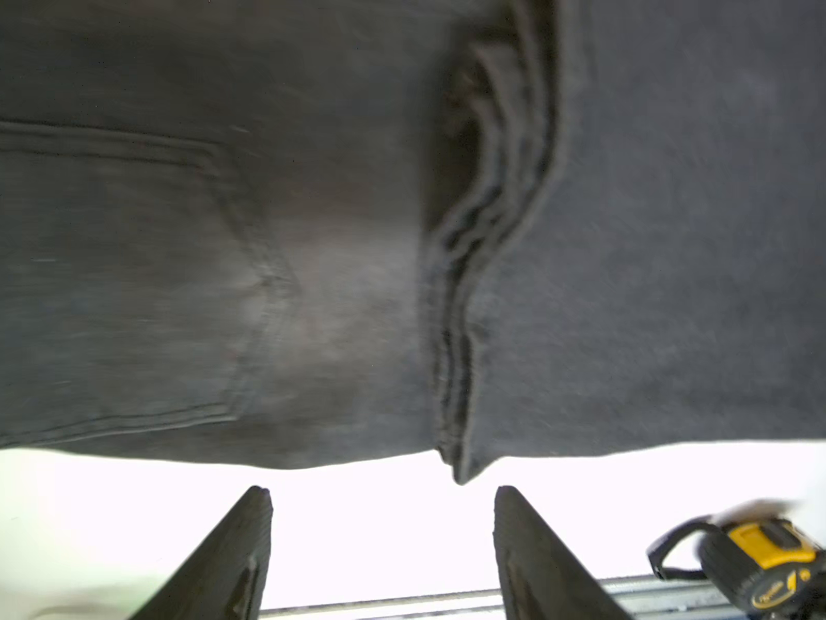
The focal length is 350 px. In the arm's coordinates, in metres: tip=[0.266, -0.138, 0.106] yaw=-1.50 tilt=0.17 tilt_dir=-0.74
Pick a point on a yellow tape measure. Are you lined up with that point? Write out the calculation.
Yellow tape measure: at (758, 558)
Going straight down, the gripper lands at: (360, 371)
Offset right in the picture ≈ 0.285 m
Offset up in the picture ≈ -0.163 m
Picture right, in the arm's axes = (cos(yaw), sin(yaw)) = (cos(-1.50), sin(-1.50)) = (0.071, -0.997)
Picture up, in the arm's axes = (-sin(yaw), cos(yaw)) = (0.997, 0.071)
Move = offset right * picture right + offset up * picture up = 0.285 * (0.071, -0.997) + (-0.163) * (0.997, 0.071) = (-0.142, -0.296) m
Goal = tip + move = (0.266, -0.138) + (-0.142, -0.296) = (0.124, -0.434) m
Length of the move = sqrt((-0.142)^2 + (-0.296)^2) = 0.328 m
Lined up (within 0.02 m)? 0.328 >= 0.02, so no
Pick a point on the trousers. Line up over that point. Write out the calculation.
Trousers: at (158, 242)
Going straight down, the gripper lands at: (360, 371)
Offset right in the picture ≈ -0.075 m
Offset up in the picture ≈ 0.057 m
Picture right, in the arm's axes = (cos(yaw), sin(yaw)) = (cos(-1.50), sin(-1.50)) = (0.071, -0.997)
Picture up, in the arm's axes = (-sin(yaw), cos(yaw)) = (0.997, 0.071)
Move = offset right * picture right + offset up * picture up = -0.075 * (0.071, -0.997) + 0.057 * (0.997, 0.071) = (0.052, 0.079) m
Goal = tip + move = (0.266, -0.138) + (0.052, 0.079) = (0.318, -0.059) m
Length of the move = sqrt(0.052^2 + 0.079^2) = 0.095 m
Lined up before moving (within 0.02 m)? 0.095 >= 0.02, so no
